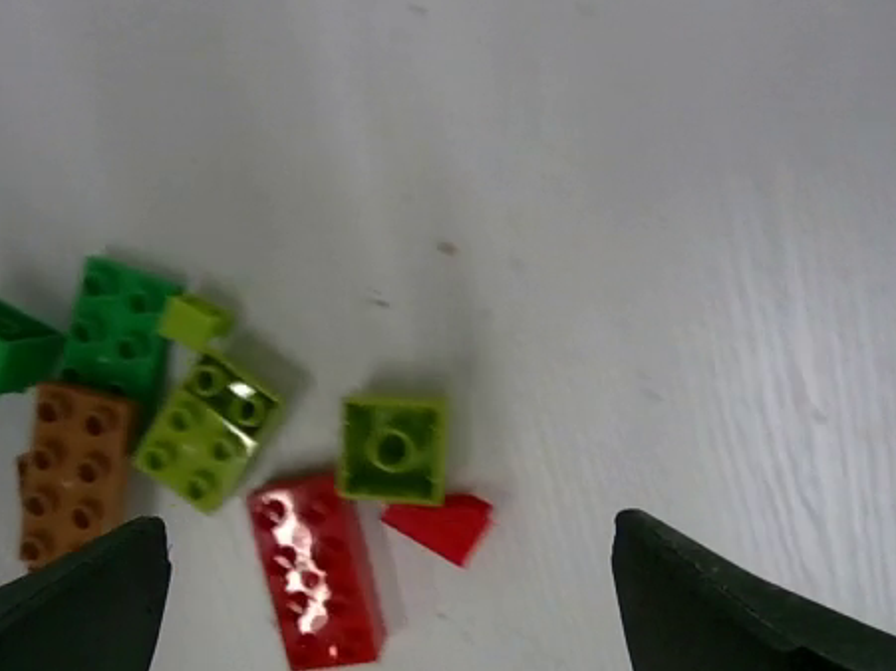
From the camera's view, would pushing the orange brick at x=76, y=473 on its left side make it slide toward the small red studded plastic brick at x=314, y=554?
yes
Turning the picture 90 degrees anticlockwise into portrait, which half would hold the orange brick at x=76, y=473, the bottom or top?
bottom
